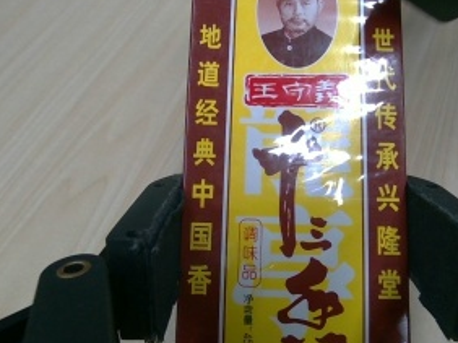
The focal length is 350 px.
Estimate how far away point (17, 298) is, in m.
0.169
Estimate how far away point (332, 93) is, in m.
0.085
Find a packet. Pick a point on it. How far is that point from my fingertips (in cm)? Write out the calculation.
Where the fingertips would meet: pixel (290, 200), depth ≈ 11.4 cm
Packet: pixel (294, 290), depth ≈ 7.9 cm
Forward = object depth - fingertip depth = 7.9 - 11.4 = -3.5 cm
Right of the fingertips ≈ -0.2 cm
Down from the fingertips ≈ 1.8 cm
Straight-line distance = √(forward² + right² + down²) = √((-3.5)² + (-0.2)² + 1.8²) = 3.9 cm
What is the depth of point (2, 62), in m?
0.253
